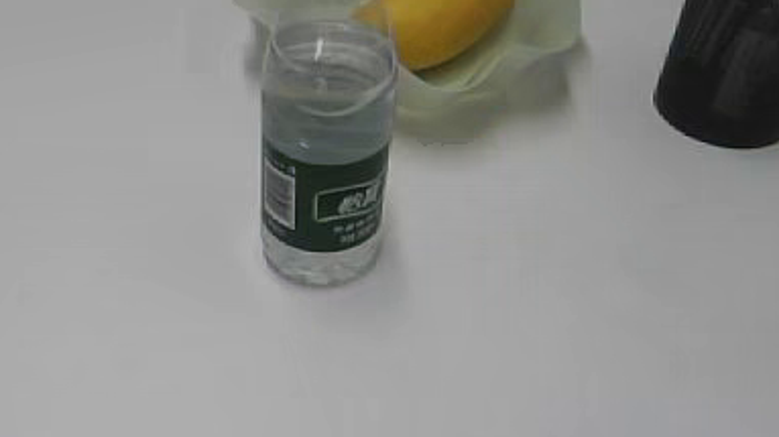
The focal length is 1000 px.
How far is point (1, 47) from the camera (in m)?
0.620
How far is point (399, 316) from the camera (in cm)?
47.0
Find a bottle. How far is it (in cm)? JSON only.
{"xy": [330, 55], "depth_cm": 40.3}
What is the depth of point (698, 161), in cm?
54.8
